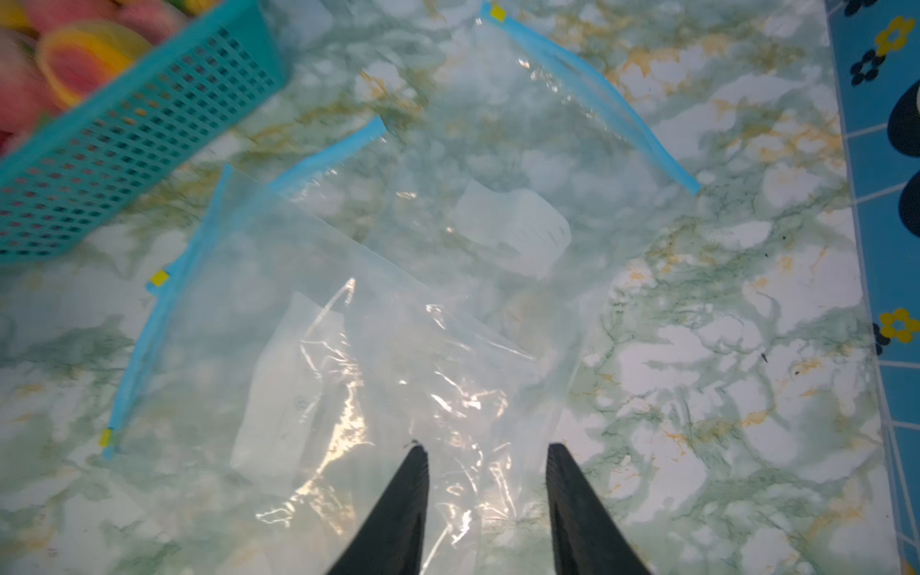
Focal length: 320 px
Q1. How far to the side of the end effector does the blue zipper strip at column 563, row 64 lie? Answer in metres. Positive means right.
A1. 0.082

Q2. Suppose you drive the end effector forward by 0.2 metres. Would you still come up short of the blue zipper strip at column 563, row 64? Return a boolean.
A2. True

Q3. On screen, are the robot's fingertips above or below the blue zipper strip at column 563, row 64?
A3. Below

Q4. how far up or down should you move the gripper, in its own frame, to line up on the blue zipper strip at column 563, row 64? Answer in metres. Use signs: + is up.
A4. 0.125

